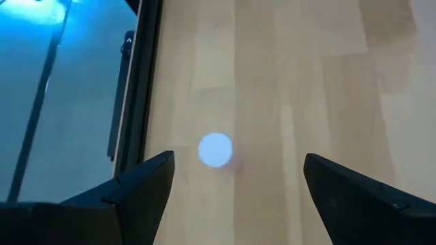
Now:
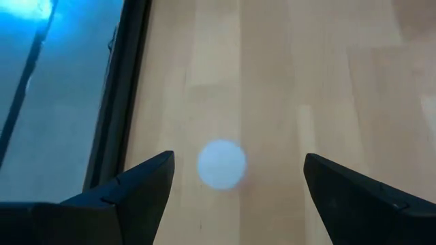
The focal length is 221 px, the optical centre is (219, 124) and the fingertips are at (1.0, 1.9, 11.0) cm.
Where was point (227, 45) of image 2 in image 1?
[224, 53]
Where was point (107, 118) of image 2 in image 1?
[130, 117]
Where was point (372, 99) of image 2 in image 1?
[340, 99]
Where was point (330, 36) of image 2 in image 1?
[308, 45]
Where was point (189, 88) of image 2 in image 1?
[193, 90]
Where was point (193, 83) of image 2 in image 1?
[196, 85]
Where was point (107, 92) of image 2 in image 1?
[129, 95]
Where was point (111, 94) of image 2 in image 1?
[132, 96]
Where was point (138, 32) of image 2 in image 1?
[151, 41]
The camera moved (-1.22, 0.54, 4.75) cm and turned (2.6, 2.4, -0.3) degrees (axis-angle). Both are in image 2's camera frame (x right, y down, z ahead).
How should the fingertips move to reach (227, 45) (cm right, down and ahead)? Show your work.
Same point in image 1: (224, 53)
Lens distortion: small
With the camera's turn undone = (224, 53) rotated by (-2.6, -2.4, 0.3) degrees = (215, 64)
Shift in y = 64 - 45 = 19 px
Pixels from centre = 64 - 124 = -60 px
Depth = (focal length * move down - pixels from centre * move ahead) / shift = (221 * 0.54 - (-60) * 4.75) / 19 = (119.34 - (-285)) / 19 = 404.34 / 19 = 21.3 cm
Right of the camera = (x - centre x) * depth / focal length = (227 - 219) * 21.3 / 221 = 0.8 cm
Down from the camera = (y - centre y) * depth / focal length = (45 - 124) * 21.3 / 221 = -7.6 cm
From the fingertips = (right, down, depth) - fingertips = (0.8, -7.6, 21.3) - (1.0, 1.9, 11.0) = (-0.2, -9.5, 10.3) cm
Would closing now pinch that exact spot? no
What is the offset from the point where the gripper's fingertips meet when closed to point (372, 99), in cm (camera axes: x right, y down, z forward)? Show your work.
Same point in image 1: (340, 99)
Lens distortion: small
With the camera's turn undone = (340, 99) rotated by (-2.6, -2.4, 0.3) degrees = (328, 110)
Shift in x = 328 - 372 = -44 px
Pixels from centre = 328 - 219 = 109 px
Depth = (focal length * move right - pixels from centre * move ahead) / shift = (221 * (-1.22) - 109 * 4.75) / (-44) = (-269.62 - 517.75) / (-44) = -787.37 / (-44) = 17.9 cm
Right of the camera = (x - centre x) * depth / focal length = (372 - 219) * 17.9 / 221 = 12.4 cm
Down from the camera = (y - centre y) * depth / focal length = (99 - 124) * 17.9 / 221 = -2.0 cm
From the fingertips = (right, down, depth) - fingertips = (12.4, -2.0, 17.9) - (1.0, 1.9, 11.0) = (11.4, -3.9, 6.9) cm
Would closing now pinch that exact spot? no
